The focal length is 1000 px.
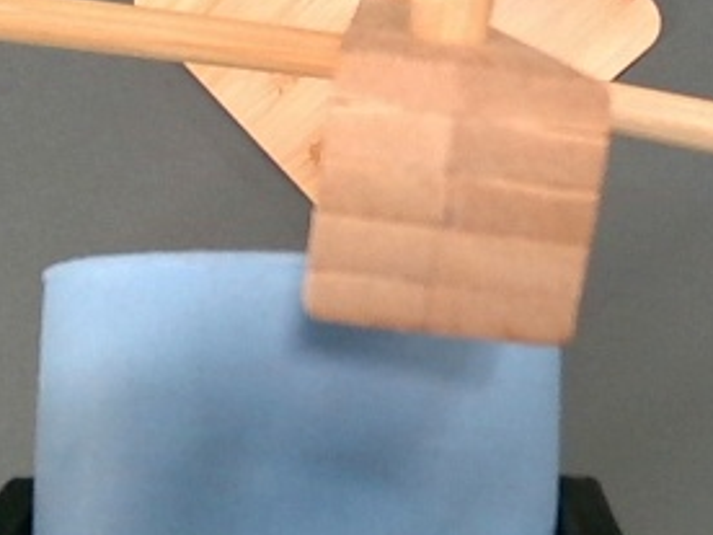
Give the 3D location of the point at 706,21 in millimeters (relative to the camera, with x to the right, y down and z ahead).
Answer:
(149, -105, 418)

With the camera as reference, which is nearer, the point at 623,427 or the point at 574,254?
the point at 574,254

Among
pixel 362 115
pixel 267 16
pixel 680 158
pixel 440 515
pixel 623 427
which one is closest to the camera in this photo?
pixel 362 115

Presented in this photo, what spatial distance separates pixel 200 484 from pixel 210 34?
100 millimetres

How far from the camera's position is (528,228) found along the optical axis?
0.291 feet

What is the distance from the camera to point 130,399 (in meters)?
0.118

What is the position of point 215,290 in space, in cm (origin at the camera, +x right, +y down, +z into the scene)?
(-1.6, 0.2, 11.5)

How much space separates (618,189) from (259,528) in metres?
0.350

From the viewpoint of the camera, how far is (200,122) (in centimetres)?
43.0

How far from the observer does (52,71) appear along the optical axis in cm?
42.4

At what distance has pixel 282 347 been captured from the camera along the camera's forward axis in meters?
0.116

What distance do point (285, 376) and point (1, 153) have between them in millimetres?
357

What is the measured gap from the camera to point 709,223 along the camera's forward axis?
1.452 ft

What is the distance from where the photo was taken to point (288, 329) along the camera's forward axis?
11.5 centimetres

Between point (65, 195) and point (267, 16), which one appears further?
point (65, 195)

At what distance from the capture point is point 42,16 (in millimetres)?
174

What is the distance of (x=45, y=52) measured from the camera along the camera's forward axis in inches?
16.63

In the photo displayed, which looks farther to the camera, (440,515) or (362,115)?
(440,515)

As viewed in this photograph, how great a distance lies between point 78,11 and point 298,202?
265mm

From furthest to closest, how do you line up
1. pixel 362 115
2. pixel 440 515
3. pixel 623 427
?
pixel 623 427 → pixel 440 515 → pixel 362 115

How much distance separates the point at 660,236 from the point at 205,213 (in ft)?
0.661

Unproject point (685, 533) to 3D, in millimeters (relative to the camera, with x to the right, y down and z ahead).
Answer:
(155, 124, 484)

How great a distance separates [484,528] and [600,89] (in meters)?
0.059
